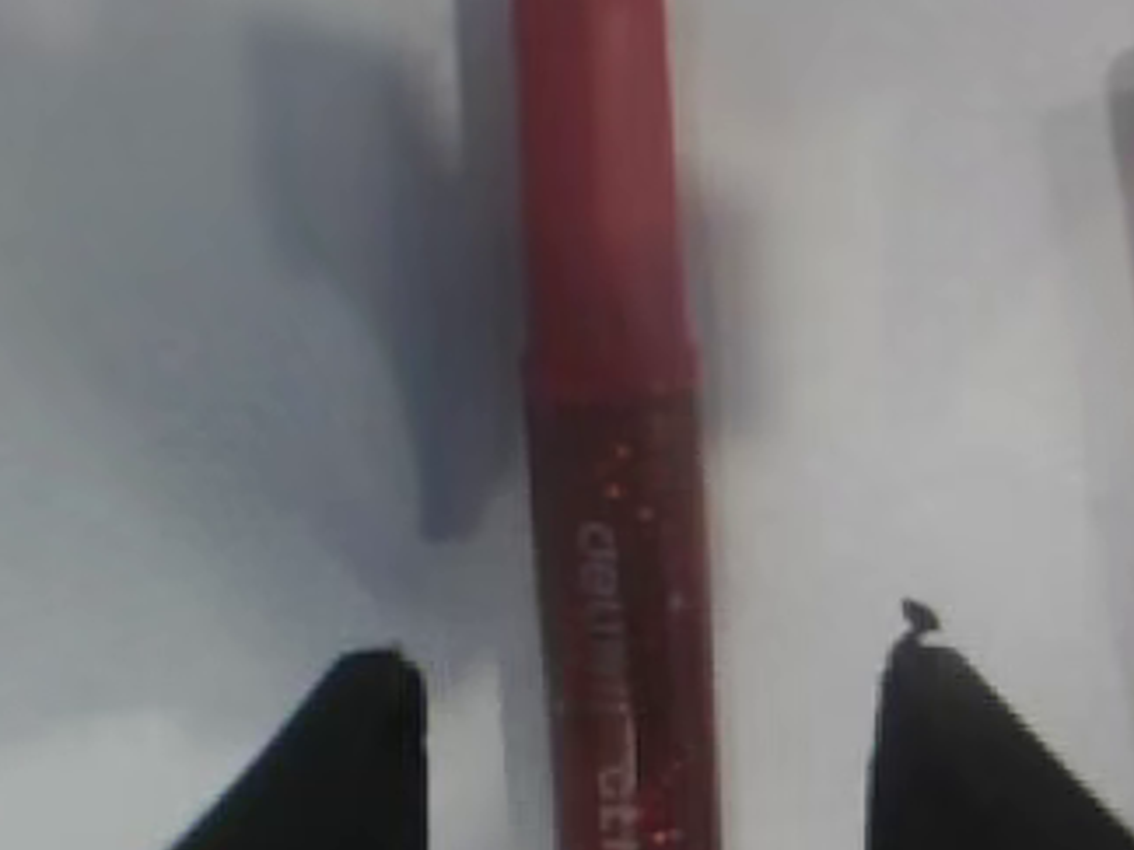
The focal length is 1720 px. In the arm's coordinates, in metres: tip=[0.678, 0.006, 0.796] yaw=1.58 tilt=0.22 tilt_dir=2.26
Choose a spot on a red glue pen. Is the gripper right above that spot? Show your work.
Red glue pen: pixel (614, 456)
Spot straight below the gripper: (618, 682)
Gap right in the image ≈ -0.001 m
Gap up in the image ≈ 0.018 m
Image right, in the arm's axes = (cos(yaw), sin(yaw)) = (cos(1.58), sin(1.58)) = (-0.009, 1.000)
Image up, in the arm's axes = (-sin(yaw), cos(yaw)) = (-1.000, -0.009)
Move = gap right × image right + gap up × image up = -0.001 × (-0.009, 1.000) + 0.018 × (-1.000, -0.009) = (-0.018, -0.001) m
Goal = tip + move = (0.678, 0.006) + (-0.018, -0.001) = (0.660, 0.005) m
Distance to move = √((-0.018)² + (-0.001)²) = 0.018 m
Lined up (within 0.02 m)? 0.018 < 0.02, so yes
